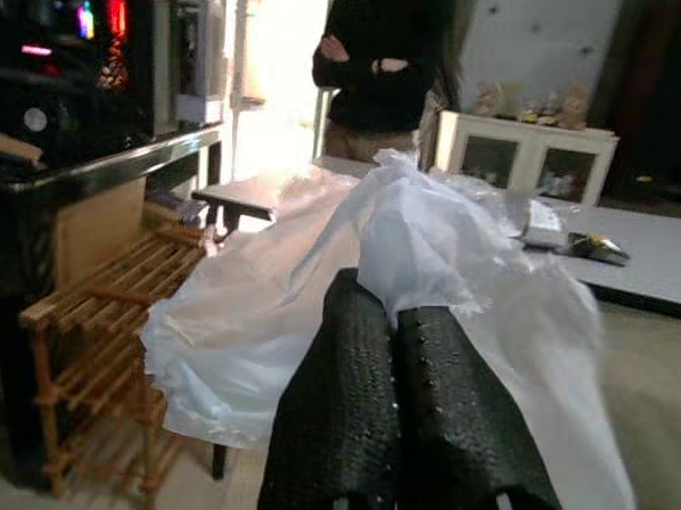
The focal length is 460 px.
the point at x=80, y=220 depth estimate: 98.8 centimeters
the crumpled white plastic bag near x=361, y=271 / the point at x=525, y=236 distance: 74.3 centimeters
nearer to lens (the point at x=563, y=246 / the point at x=221, y=409): The point at x=221, y=409
the point at x=525, y=236 camera depth: 76.0 centimeters
camera range gap the point at x=128, y=156 over the point at x=282, y=352: 100.3 centimeters
nearest to cam (the crumpled white plastic bag near x=361, y=271|the point at x=56, y=132): The crumpled white plastic bag near x=361, y=271
direct distance the point at x=80, y=220–the point at x=563, y=246: 96.8 centimeters
